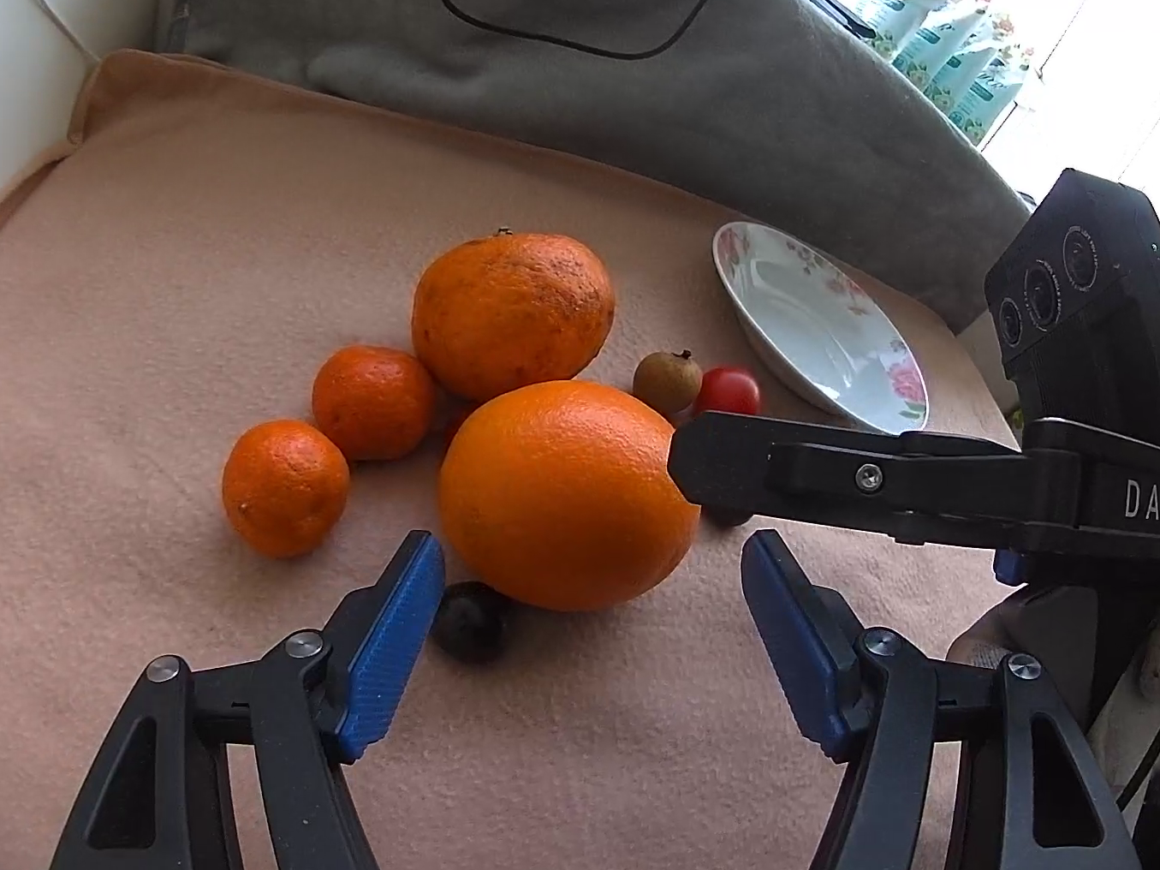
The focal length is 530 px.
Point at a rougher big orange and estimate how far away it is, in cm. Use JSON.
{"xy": [513, 316], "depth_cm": 15.1}
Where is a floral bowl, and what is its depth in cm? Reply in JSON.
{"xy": [785, 294], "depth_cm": 34.7}
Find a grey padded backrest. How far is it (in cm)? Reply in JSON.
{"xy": [605, 35], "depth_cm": 26.4}
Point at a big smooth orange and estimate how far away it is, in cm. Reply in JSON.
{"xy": [567, 496], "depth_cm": 12.0}
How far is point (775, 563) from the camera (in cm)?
9.9
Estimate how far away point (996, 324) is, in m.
0.155
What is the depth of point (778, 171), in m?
0.347
